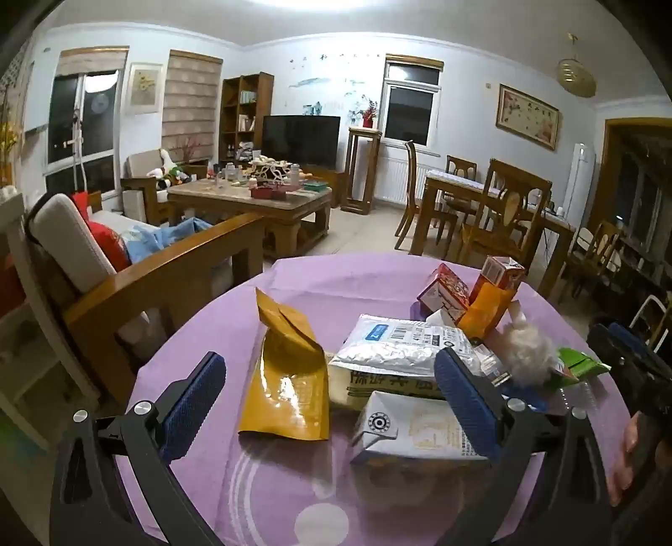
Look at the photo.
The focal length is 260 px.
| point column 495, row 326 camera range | 0.22 meters. |
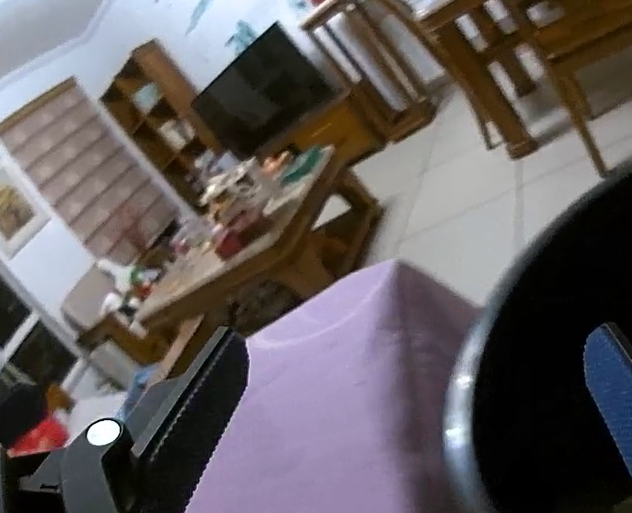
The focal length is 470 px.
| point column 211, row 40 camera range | 3.78 meters. |
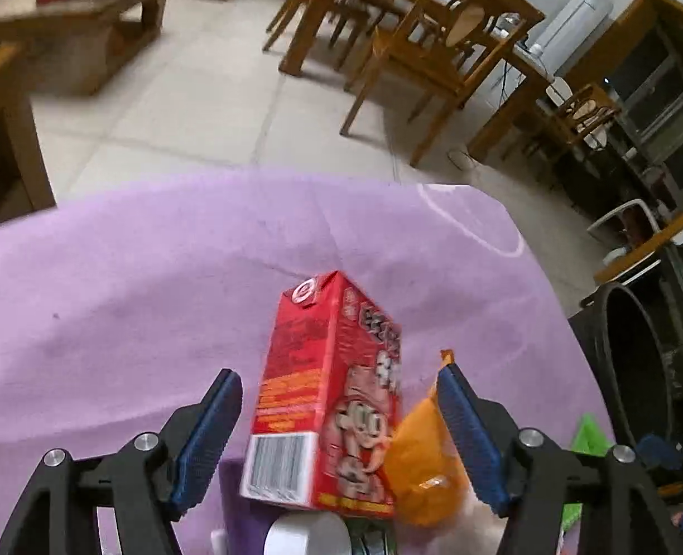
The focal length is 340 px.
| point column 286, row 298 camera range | 0.14 meters. |
